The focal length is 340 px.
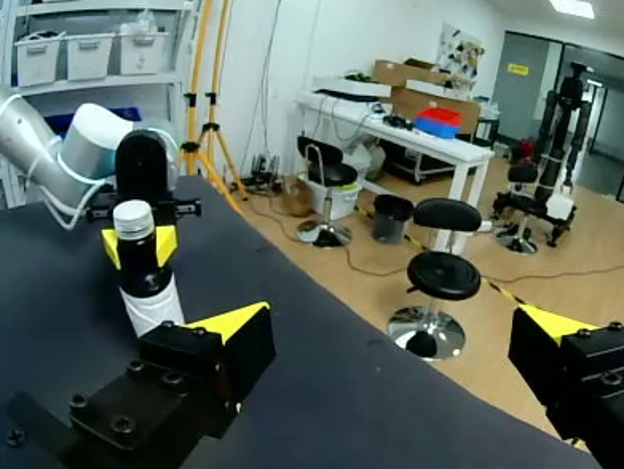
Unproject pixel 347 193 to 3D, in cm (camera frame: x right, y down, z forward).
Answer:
(24.4, -28.5, 233.6)

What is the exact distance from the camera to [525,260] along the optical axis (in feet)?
7.05

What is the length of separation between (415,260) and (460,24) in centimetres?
384.2

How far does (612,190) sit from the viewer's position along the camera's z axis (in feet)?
11.91

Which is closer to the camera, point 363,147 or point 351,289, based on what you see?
point 351,289

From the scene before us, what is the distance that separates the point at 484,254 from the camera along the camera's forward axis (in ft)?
7.28

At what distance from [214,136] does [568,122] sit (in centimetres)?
299.8

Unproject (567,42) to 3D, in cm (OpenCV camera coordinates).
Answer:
(391.0, -307.3, 353.2)

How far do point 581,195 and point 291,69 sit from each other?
14.106ft

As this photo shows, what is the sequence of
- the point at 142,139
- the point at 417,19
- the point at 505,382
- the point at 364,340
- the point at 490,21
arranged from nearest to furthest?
the point at 142,139 < the point at 364,340 < the point at 505,382 < the point at 417,19 < the point at 490,21

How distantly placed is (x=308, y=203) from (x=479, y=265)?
1291 millimetres

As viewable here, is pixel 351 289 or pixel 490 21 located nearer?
pixel 351 289

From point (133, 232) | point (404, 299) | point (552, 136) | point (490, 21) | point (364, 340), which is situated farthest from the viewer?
point (490, 21)

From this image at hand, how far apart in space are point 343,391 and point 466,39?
485.1cm

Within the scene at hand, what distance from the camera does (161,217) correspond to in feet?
1.17

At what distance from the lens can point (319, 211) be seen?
2434mm

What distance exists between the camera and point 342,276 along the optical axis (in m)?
1.90

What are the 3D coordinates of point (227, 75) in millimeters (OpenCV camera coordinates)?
(-694, -1150, 2288)

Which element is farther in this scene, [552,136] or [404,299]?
[552,136]

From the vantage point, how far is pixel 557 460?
9.84 inches

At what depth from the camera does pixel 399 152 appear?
130.76 inches

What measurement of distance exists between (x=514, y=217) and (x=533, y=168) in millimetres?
522

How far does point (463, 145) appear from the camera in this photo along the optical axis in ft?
5.88
